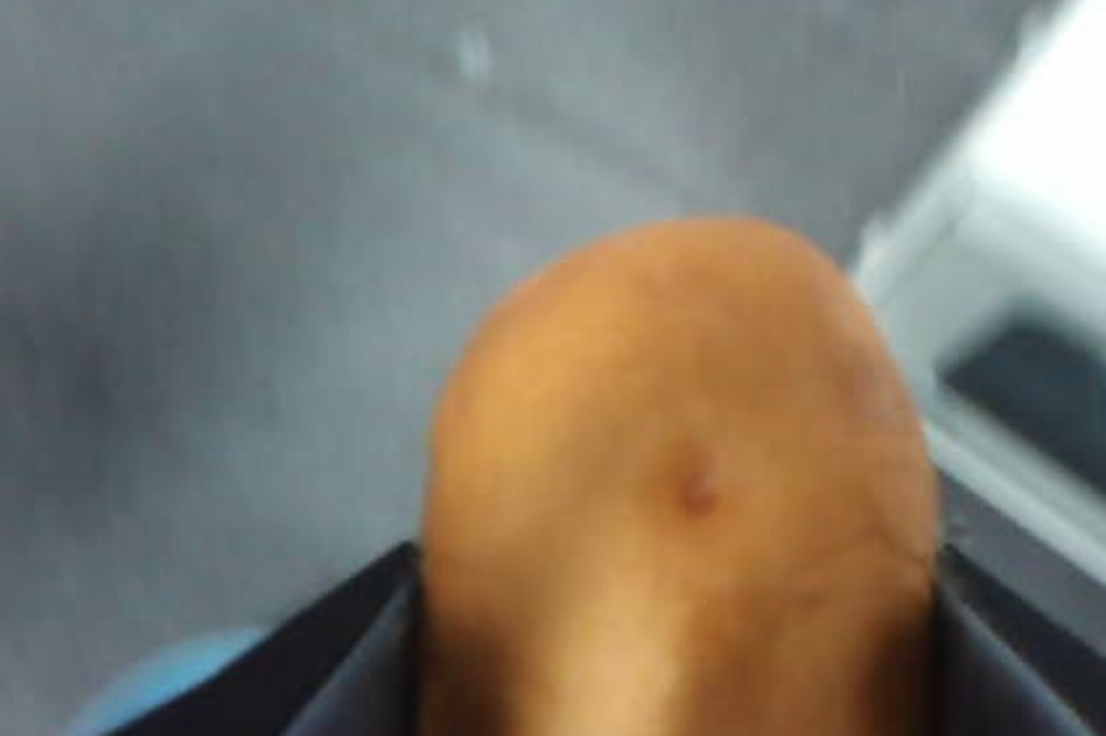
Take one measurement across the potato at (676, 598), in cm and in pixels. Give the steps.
True size ≈ 4.9 cm
Opposite edges: (426, 598), (931, 598)
Size in pixels = 931 - 426 = 505 px
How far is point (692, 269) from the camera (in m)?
0.12
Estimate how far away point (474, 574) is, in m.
0.11
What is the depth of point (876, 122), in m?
0.52
